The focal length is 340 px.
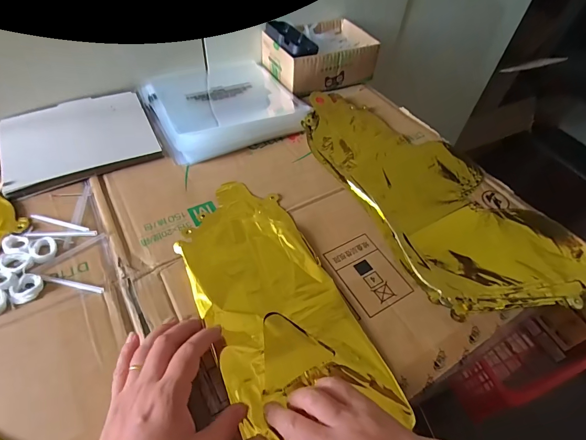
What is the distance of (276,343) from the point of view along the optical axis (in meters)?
0.343

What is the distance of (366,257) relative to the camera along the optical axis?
0.415 metres

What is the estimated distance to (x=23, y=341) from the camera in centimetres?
33.1

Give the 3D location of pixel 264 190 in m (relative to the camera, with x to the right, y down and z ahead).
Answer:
(-0.039, -0.040, 0.469)

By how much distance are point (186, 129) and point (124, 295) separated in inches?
10.51

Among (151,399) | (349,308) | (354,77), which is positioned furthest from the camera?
(354,77)

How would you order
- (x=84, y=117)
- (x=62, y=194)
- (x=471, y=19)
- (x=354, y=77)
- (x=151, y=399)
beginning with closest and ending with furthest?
(x=151, y=399) → (x=62, y=194) → (x=84, y=117) → (x=354, y=77) → (x=471, y=19)

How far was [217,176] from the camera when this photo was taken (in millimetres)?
486

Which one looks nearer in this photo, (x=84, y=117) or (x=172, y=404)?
(x=172, y=404)

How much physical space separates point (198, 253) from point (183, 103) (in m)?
0.304

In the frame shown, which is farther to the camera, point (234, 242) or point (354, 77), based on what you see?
point (354, 77)

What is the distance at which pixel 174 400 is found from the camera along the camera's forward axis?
255mm

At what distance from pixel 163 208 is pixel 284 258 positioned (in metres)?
0.174

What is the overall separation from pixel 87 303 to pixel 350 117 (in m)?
0.462

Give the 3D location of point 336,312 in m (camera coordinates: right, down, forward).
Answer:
(0.045, 0.097, 0.362)

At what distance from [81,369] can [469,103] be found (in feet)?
5.031

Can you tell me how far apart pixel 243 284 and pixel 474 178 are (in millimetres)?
387

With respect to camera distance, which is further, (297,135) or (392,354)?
(297,135)

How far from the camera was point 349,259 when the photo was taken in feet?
1.349

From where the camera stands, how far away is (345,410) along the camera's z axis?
26.6cm

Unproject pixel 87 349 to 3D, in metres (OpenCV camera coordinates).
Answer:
(-0.196, 0.123, 0.327)

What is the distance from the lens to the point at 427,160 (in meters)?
0.536

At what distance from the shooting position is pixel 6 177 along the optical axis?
0.442m
